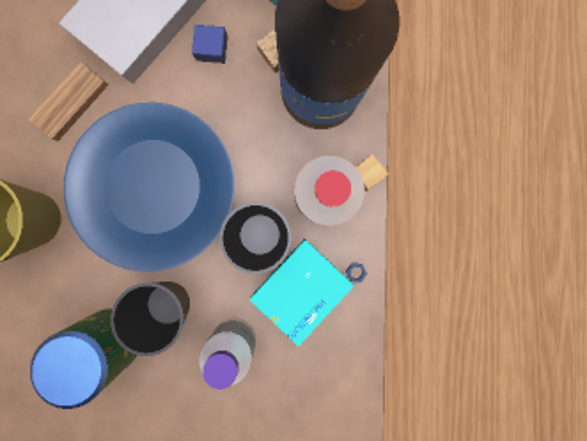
Tell which is farther away: the box at <302, 293> or the bottle at <328, 190>.
Looking at the box at <302, 293> and the bottle at <328, 190>, the one further back is the box.
Pick the nearer of the point at <313, 103> and the point at <98, 160>.
Comparing how far the point at <313, 103> and the point at <98, 160> are from the camera, the nearer is the point at <313, 103>.
Depth-wise, the point at <94, 15> or the point at <415, 310>: which comes first?
In the depth comparison of the point at <94, 15> and the point at <415, 310>, the closer one is the point at <94, 15>.
distance the bottle at <328, 190> and the box at <302, 293>
Use inches.
As the crow flies, the bottle at <328, 190> to the box at <302, 293> is 6.4 inches.
Of the point at <571, 162> and the point at <279, 280>, which is a longer way from the camera?
Looking at the point at <571, 162> and the point at <279, 280>, the one further back is the point at <571, 162>.
